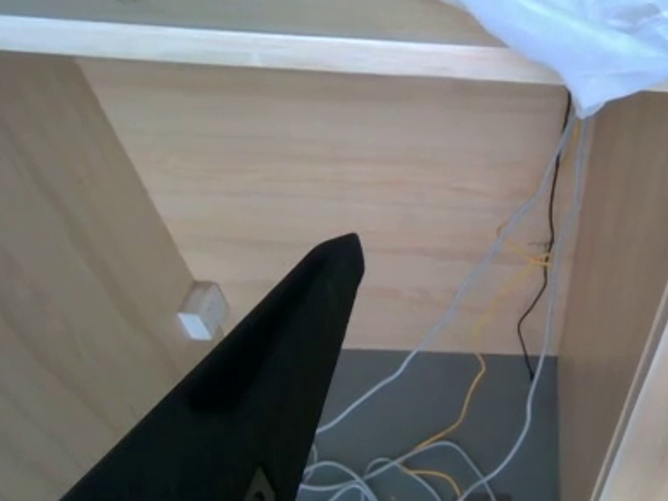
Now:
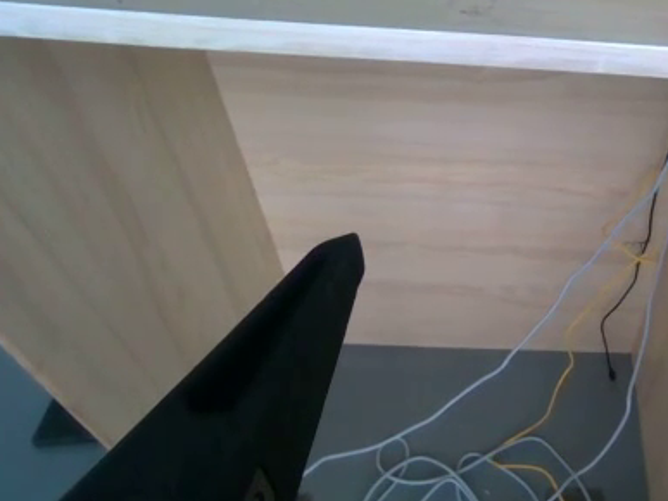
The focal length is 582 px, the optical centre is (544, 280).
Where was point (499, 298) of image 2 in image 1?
[413, 299]
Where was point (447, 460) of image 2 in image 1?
[354, 465]
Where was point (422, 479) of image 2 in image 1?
[326, 484]
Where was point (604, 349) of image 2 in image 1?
[522, 352]
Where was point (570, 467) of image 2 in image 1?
[480, 472]
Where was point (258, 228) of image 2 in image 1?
[151, 227]
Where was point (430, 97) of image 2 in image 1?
[309, 94]
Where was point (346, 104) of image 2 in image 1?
[223, 101]
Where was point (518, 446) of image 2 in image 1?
[430, 451]
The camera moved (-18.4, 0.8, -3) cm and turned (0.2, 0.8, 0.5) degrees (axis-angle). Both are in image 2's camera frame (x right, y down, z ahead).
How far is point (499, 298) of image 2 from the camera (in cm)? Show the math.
Same point in image 1: (413, 299)
Lens distortion: small
Corrected for the turn = (413, 299) rotated by (-0.2, -0.8, -0.5) degrees = (405, 302)
Parallax in x = 405 - 499 = -94 px
Pixels from centre = 405 - 544 = -139 px
Depth = (focal length * move right - pixels from centre * move ahead) / parallax = (582 * (-18.4) - (-139) * (-3)) / (-94) = (-10708.8 - 417) / (-94) = -11125.8 / (-94) = 118.4 cm
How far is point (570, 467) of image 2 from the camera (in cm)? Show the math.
Same point in image 1: (480, 472)
Lens distortion: small
Corrected for the turn = (480, 472) rotated by (-0.2, -0.8, -0.5) degrees = (473, 475)
Parallax in x = 473 - 570 = -97 px
Pixels from centre = 473 - 544 = -71 px
Depth = (focal length * move right - pixels from centre * move ahead) / parallax = (582 * (-18.4) - (-71) * (-3)) / (-97) = (-10708.8 - 213) / (-97) = -10921.8 / (-97) = 112.6 cm
